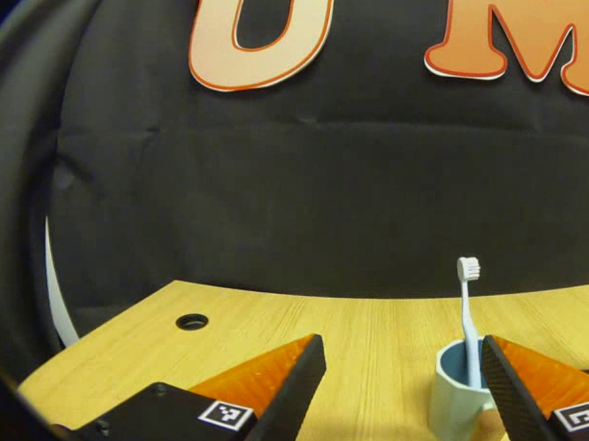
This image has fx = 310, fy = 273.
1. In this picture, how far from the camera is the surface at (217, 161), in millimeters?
approx. 533 mm
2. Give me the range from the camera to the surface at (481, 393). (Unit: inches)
approx. 6.2 in
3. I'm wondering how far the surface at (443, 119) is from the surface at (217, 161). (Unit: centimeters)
approx. 38.3 cm
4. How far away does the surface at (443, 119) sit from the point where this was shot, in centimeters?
approx. 38.4 cm
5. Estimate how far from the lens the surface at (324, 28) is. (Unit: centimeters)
approx. 39.1 cm
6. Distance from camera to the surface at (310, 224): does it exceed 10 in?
yes
